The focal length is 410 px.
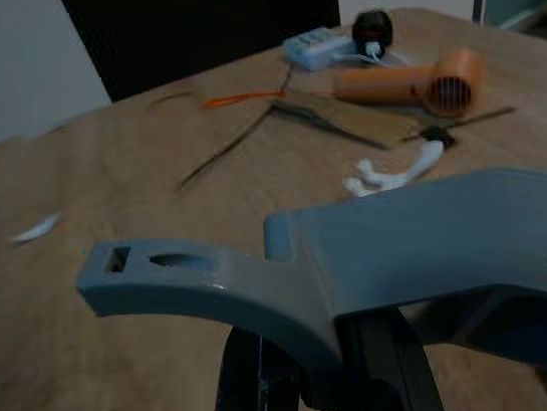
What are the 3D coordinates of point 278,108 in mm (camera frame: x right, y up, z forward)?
(5, 105, 441)

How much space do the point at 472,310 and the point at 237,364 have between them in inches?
1.86

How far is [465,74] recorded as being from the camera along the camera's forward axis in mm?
324

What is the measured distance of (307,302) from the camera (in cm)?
7.2

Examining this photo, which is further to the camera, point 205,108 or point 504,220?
point 205,108

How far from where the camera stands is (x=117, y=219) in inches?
13.19

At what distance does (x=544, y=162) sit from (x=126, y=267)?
30.4 cm

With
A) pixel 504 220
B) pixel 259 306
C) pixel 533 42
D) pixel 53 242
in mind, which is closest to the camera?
pixel 259 306

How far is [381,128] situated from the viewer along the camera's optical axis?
0.351m

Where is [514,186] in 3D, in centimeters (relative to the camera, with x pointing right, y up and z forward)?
(5.9, 0.5, 10.0)

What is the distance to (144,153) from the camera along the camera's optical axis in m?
0.427

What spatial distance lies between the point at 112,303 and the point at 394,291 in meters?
0.049

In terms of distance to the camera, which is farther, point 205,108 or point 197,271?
point 205,108

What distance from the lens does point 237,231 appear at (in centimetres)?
28.7

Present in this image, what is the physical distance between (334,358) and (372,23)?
478 millimetres

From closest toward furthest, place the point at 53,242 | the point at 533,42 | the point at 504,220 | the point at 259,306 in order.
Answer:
the point at 259,306
the point at 504,220
the point at 53,242
the point at 533,42

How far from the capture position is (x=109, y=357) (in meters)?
0.225

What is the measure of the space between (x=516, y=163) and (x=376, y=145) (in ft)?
0.338

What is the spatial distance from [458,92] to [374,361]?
1.062 ft

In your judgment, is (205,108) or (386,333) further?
(205,108)

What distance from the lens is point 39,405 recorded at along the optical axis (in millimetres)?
211

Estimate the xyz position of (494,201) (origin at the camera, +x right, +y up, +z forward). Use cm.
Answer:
(5.2, 0.1, 9.6)

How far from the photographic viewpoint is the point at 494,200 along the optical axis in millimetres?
96
